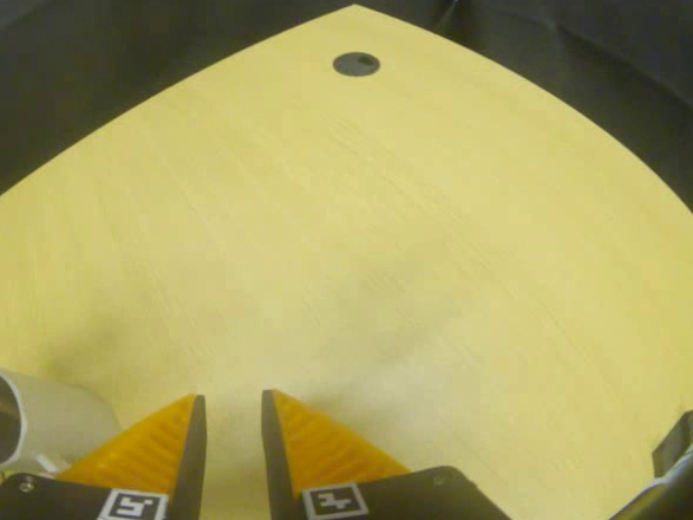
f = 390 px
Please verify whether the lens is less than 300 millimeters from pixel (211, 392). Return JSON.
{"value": true}
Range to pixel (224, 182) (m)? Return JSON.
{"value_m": 0.316}
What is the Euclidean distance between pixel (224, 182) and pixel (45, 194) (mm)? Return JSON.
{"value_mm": 218}
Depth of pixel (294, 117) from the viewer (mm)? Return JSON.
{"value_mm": 349}
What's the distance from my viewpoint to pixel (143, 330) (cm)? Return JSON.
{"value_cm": 24.9}
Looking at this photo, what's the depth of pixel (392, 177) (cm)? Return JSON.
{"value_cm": 30.0}
